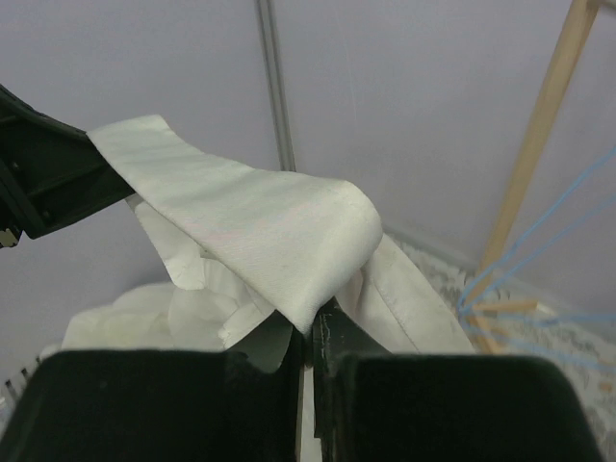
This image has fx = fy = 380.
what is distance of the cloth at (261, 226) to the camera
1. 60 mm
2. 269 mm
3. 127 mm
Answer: 3. 127 mm
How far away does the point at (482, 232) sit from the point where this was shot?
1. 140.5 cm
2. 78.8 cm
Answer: 2. 78.8 cm
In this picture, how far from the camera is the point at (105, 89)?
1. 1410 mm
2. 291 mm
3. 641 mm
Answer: 3. 641 mm
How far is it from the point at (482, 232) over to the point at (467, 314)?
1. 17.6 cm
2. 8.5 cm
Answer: 1. 17.6 cm
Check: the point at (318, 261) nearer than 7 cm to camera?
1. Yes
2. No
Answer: 2. No
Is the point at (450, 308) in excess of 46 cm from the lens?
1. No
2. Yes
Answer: 2. Yes
